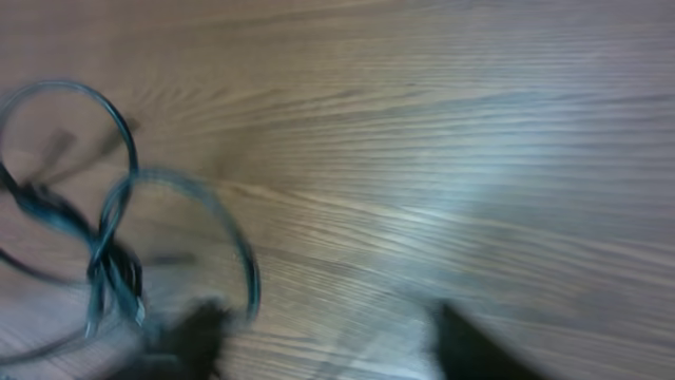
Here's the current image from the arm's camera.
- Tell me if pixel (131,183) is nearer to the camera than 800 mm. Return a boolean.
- True
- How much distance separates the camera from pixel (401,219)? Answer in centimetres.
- It's roughly 35.2 cm from the lens.
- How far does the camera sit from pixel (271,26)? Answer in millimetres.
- I'd say 423 mm.
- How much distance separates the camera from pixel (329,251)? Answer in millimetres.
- Maybe 383 mm.
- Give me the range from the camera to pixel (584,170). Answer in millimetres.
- Its depth is about 290 mm.
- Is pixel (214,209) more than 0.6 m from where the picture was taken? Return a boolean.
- False
